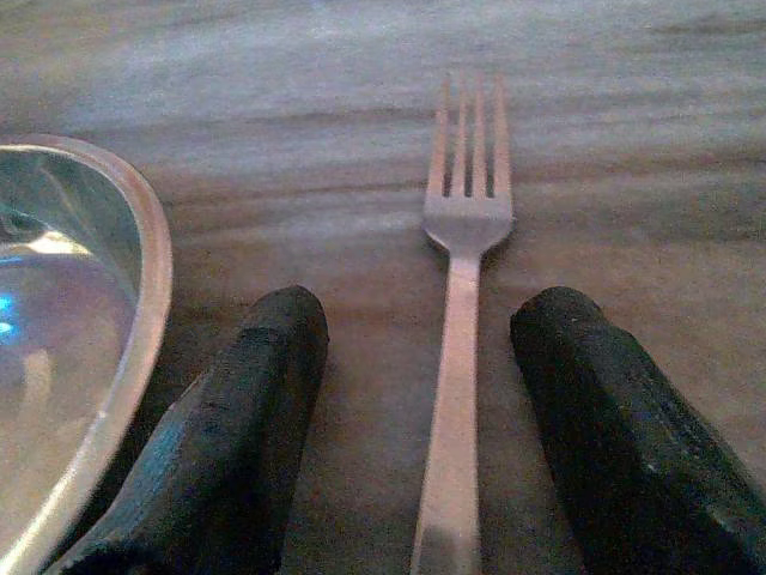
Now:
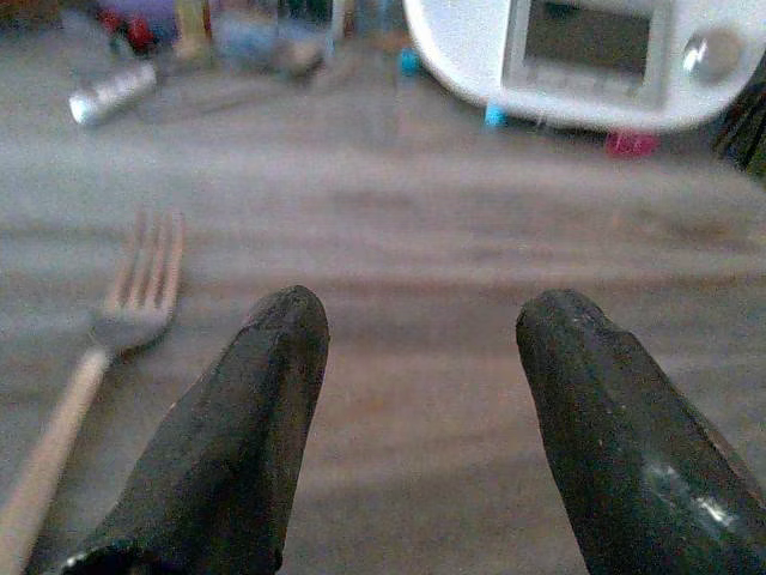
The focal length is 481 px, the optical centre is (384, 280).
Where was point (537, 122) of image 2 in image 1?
out of view
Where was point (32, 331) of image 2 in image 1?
[359, 234]
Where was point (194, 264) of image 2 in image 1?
[513, 139]
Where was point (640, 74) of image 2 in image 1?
out of view
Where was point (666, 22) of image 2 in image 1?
out of view
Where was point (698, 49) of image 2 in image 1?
out of view
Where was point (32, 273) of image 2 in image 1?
[331, 164]
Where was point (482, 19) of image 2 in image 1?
out of view
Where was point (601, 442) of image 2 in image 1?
on the gripper
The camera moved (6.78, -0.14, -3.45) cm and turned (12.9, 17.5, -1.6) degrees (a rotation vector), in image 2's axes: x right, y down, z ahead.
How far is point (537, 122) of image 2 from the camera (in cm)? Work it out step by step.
In image 1: out of view, so can't triangulate
Depth by eye ≈ 36.7 cm
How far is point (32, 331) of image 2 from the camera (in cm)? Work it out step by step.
In image 1: (359, 234)
Lens distortion: small
Without the rotation = (359, 234) rotated by (-12.9, -17.5, 1.6) degrees = (203, 341)
Parallax in x = 203 - 32 = 171 px
Pixels from centre = 203 - 384 = -181 px
Depth = (focal length · move right - pixels from centre · move ahead) / parallax = (481 · 6.78 - (-181) · (-3.45)) / 171 = (3261.18 - 624.45) / 171 = 2636.73 / 171 = 15.4 cm
